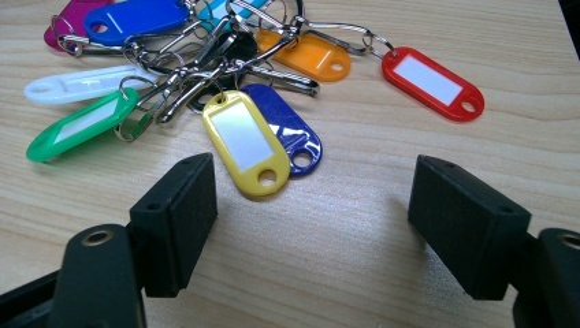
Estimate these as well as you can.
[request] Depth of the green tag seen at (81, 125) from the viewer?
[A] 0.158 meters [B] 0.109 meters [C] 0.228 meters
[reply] [B] 0.109 meters
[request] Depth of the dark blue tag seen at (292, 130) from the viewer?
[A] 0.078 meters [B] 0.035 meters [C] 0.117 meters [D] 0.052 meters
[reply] [C] 0.117 meters
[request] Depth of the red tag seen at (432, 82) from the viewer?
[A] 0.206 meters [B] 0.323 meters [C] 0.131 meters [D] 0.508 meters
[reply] [C] 0.131 meters
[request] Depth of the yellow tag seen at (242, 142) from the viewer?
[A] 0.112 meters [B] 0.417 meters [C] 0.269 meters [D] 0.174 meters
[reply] [A] 0.112 meters
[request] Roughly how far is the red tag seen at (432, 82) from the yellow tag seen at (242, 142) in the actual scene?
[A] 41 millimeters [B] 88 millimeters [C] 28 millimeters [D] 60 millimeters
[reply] [B] 88 millimeters
